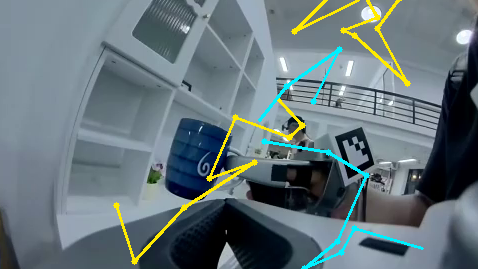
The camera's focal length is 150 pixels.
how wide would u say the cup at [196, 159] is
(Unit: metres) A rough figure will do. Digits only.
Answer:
0.07
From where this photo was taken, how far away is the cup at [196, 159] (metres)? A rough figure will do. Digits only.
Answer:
0.17
